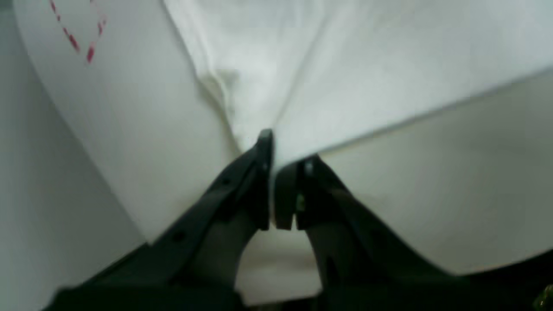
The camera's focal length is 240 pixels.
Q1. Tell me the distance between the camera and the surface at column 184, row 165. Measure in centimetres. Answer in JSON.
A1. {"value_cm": 26.7}

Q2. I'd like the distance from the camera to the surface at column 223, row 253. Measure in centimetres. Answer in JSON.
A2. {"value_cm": 7.5}

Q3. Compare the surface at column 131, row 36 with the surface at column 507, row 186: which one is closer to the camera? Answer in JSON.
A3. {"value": "surface at column 507, row 186"}

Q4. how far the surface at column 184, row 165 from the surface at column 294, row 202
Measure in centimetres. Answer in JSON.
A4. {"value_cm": 20.5}

